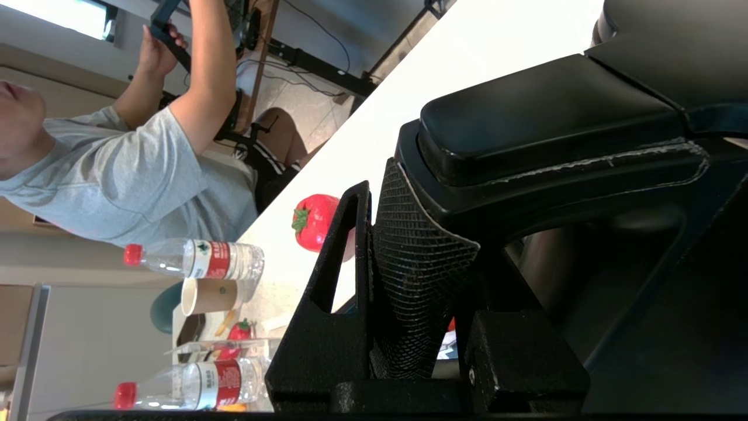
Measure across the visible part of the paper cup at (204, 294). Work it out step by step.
Real size ≈ 10.1 cm
Opposite edges: (182, 297), (237, 290)
Apparent size = √((237 - 182)² + (297 - 290)²) = 55 px
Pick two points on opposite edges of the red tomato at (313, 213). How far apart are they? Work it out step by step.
Real size ≈ 6.9 cm
Opposite edges: (301, 246), (321, 194)
Apparent size = √((321 - 301)² + (246 - 194)²) = 56 px
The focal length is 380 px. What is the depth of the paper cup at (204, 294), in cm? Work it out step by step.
Depth = focal length × real size / apparent size = 380 × 10.1 / 55 = 69.8 cm
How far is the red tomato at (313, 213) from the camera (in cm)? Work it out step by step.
Depth = focal length × real size / apparent size = 380 × 6.9 / 56 = 46.8 cm
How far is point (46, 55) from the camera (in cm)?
253.8
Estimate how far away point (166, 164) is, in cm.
78.5
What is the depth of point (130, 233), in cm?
86.9
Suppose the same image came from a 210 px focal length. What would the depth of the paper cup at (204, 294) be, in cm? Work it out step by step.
Depth = focal length × real size / apparent size = 210 × 10.1 / 55 = 38.6 cm
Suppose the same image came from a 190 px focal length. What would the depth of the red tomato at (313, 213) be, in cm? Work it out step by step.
Depth = focal length × real size / apparent size = 190 × 6.9 / 56 = 23.4 cm
